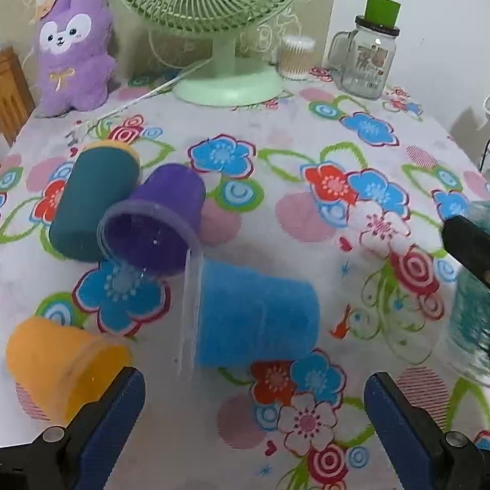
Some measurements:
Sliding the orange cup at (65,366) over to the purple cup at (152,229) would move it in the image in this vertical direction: up.
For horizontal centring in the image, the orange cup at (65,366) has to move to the right.
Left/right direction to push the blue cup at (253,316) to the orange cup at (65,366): left.
